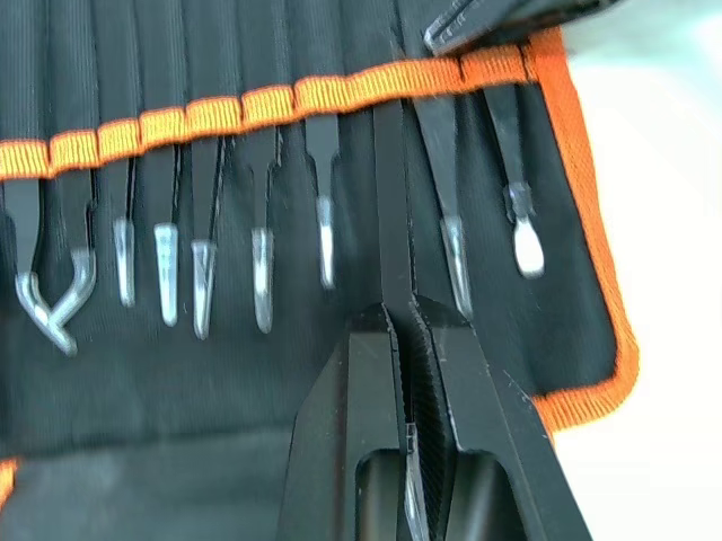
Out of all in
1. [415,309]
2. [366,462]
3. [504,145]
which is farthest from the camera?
[504,145]

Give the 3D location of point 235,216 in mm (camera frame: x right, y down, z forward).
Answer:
(-35, -15, 124)

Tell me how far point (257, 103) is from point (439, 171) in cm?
5.4

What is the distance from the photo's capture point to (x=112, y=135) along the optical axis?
129 mm

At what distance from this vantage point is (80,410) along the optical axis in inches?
4.95

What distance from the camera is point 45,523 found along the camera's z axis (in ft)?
0.400

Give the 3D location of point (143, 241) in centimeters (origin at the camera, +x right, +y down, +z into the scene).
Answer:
(-6.2, -0.8, 12.7)

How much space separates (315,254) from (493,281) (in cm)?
4.8

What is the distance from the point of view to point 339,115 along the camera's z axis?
0.408ft

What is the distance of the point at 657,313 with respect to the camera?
0.350 ft

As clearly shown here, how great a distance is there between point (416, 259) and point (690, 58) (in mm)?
89

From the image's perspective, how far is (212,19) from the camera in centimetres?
12.9

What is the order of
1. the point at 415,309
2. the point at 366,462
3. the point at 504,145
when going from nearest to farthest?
1. the point at 366,462
2. the point at 415,309
3. the point at 504,145

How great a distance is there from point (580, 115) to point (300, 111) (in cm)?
7.5

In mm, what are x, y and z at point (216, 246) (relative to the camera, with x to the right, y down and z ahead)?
(-40, -7, 123)

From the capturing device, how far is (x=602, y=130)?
11.4 centimetres

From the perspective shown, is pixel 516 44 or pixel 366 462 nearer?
pixel 366 462

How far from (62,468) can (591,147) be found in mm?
170

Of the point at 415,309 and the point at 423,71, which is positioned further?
the point at 423,71

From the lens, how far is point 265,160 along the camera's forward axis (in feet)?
0.406

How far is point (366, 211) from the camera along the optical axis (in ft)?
0.394

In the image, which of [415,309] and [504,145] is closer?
[415,309]

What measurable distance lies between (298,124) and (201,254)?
0.045 m
